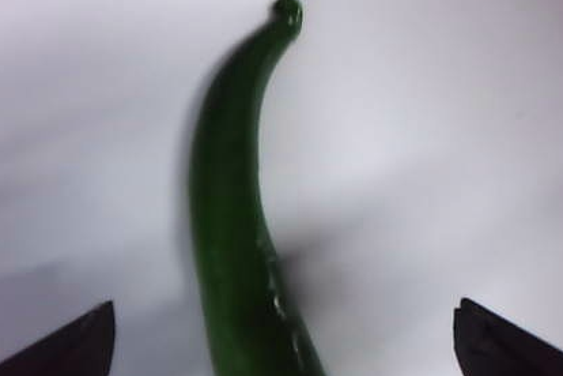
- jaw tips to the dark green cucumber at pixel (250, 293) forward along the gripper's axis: 4 cm.
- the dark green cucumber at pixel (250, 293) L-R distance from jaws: 1 cm to the left.
